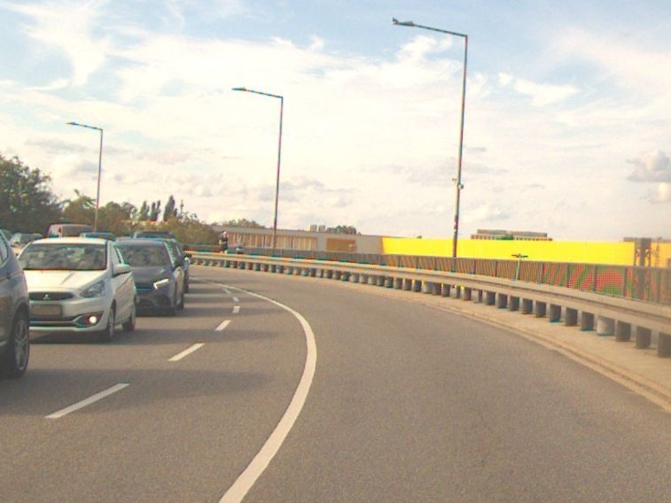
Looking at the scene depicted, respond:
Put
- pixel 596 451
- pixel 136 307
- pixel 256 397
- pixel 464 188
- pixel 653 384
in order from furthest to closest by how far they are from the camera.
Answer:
pixel 464 188 → pixel 136 307 → pixel 653 384 → pixel 256 397 → pixel 596 451

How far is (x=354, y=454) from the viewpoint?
10405 millimetres

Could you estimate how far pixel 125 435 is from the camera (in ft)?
37.8

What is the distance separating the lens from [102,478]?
9498mm

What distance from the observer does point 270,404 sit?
537 inches

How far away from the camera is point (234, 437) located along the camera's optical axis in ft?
37.3

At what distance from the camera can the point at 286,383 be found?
51.2ft

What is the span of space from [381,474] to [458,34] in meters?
41.4

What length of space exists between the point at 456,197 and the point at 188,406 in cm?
3673

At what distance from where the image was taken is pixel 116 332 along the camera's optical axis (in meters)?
21.9

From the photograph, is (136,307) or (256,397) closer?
(256,397)

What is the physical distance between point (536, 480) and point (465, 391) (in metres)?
5.32

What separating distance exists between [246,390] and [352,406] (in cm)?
205

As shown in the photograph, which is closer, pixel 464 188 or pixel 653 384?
pixel 653 384

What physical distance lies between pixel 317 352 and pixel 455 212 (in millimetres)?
30375

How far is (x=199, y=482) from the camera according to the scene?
9.25 m

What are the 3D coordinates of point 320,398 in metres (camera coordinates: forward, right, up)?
(14.13, -0.14, -1.37)

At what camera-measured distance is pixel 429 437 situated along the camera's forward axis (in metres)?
11.2

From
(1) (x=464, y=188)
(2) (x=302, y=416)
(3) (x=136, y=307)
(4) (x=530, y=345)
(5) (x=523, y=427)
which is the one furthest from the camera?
(1) (x=464, y=188)

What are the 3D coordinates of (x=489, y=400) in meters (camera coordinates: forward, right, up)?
(13.91, 1.50, -1.39)

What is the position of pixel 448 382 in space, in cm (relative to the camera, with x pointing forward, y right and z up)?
(1573, 125, -137)

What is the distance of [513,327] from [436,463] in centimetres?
1611

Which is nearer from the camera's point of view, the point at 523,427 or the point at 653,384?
the point at 523,427
